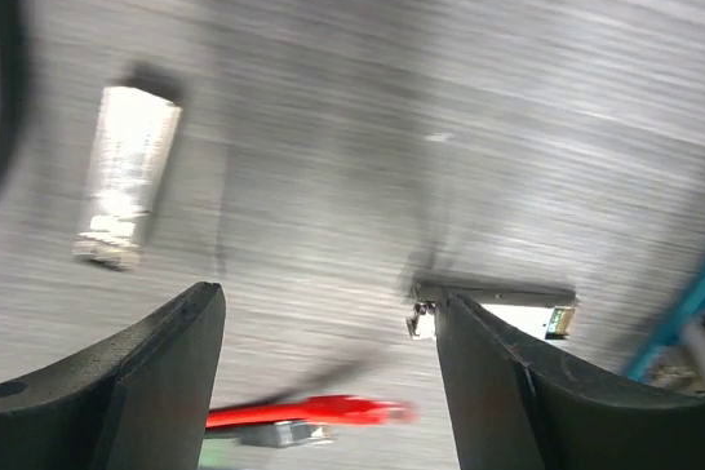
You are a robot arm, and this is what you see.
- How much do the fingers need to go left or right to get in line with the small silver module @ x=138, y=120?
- 4.2 centimetres left
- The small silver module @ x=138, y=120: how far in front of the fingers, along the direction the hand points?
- 1.1 centimetres
